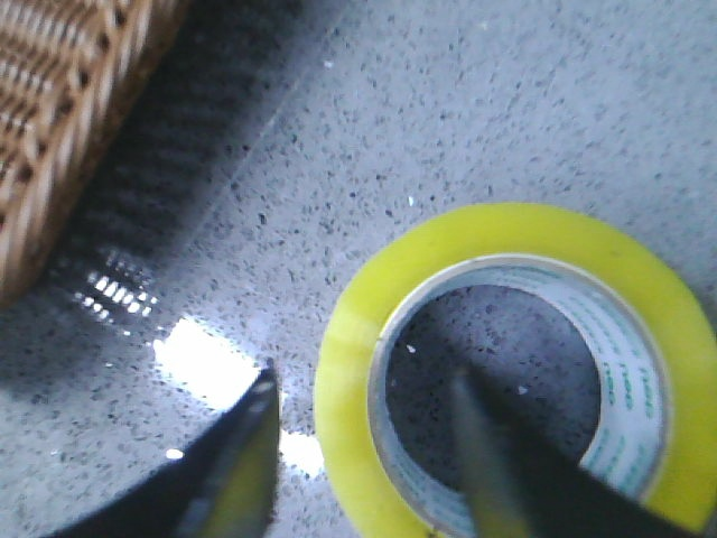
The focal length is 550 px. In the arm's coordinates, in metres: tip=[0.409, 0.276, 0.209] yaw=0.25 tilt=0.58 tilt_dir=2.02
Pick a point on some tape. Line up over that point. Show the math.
Tape: at (645, 331)
Spot straight below the gripper: (383, 398)
Error right in the picture ≈ 0.072 m
Error up in the picture ≈ 0.016 m
Picture right, in the arm's axes = (cos(yaw), sin(yaw)) = (cos(0.25), sin(0.25)) = (0.969, 0.247)
Picture up, in the arm's axes = (-sin(yaw), cos(yaw)) = (-0.247, 0.969)
Move = error right × picture right + error up × picture up = 0.072 × (0.969, 0.247) + 0.016 × (-0.247, 0.969) = (0.066, 0.033) m
Target = tip + move = (0.409, 0.276) + (0.066, 0.033) = (0.475, 0.309) m
Length of the move = √(0.066² + 0.033²) = 0.074 m
Lined up already (within 0.02 m)? 0.074 ≥ 0.02, so no
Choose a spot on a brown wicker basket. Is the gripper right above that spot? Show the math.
Brown wicker basket: at (78, 58)
Spot straight below the gripper: (383, 398)
Error right in the picture ≈ -0.085 m
Error up in the picture ≈ 0.102 m
Picture right, in the arm's axes = (cos(yaw), sin(yaw)) = (cos(0.25), sin(0.25)) = (0.969, 0.247)
Picture up, in the arm's axes = (-sin(yaw), cos(yaw)) = (-0.247, 0.969)
Move = error right × picture right + error up × picture up = -0.085 × (0.969, 0.247) + 0.102 × (-0.247, 0.969) = (-0.108, 0.078) m
Target = tip + move = (0.409, 0.276) + (-0.108, 0.078) = (0.301, 0.354) m
Length of the move = √((-0.108)² + 0.078²) = 0.133 m
Lined up (within 0.02 m)? 0.133 ≥ 0.02, so no
